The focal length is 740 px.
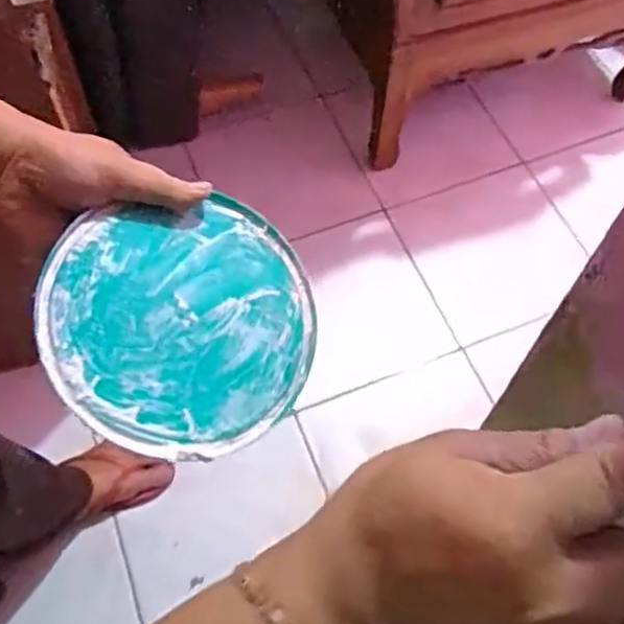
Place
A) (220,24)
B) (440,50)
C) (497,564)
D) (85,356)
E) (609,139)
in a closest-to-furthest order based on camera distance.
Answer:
(497,564)
(85,356)
(440,50)
(220,24)
(609,139)

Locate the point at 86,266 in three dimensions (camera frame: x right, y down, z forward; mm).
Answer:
(-129, -26, 420)

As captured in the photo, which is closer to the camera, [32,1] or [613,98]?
[32,1]

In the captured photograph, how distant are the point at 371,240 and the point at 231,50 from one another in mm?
428

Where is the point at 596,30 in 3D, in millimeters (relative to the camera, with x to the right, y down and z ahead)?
(482, -476, 1219)

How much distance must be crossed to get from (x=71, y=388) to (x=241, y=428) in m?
0.096

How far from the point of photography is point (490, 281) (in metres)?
1.344

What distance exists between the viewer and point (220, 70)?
51.67 inches

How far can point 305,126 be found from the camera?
134.0cm

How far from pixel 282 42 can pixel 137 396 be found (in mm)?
1010

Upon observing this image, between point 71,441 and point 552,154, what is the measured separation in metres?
1.011

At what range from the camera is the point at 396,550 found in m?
0.268

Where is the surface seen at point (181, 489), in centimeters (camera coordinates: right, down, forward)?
(-19.4, 26.0, 113.3)

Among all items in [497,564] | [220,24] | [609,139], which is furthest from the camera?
[609,139]

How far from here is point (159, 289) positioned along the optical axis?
0.431 m

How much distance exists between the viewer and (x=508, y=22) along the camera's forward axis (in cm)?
112.7

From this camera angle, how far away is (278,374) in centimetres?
44.6

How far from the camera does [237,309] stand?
0.448 meters

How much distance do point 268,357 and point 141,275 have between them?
0.292ft

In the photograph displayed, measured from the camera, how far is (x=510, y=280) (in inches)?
52.72

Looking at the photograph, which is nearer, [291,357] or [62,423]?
[291,357]

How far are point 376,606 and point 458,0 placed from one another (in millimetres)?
1000

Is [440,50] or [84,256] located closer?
[84,256]
